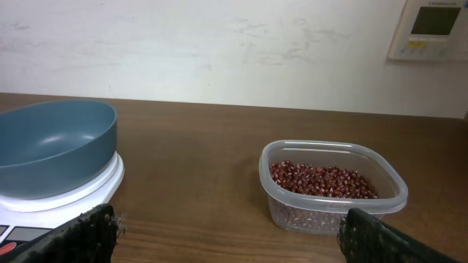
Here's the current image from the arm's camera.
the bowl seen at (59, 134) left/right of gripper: left
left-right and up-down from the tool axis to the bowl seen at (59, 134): left: 10.5 inches, then down: 3.3 inches
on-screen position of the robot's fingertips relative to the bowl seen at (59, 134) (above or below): below
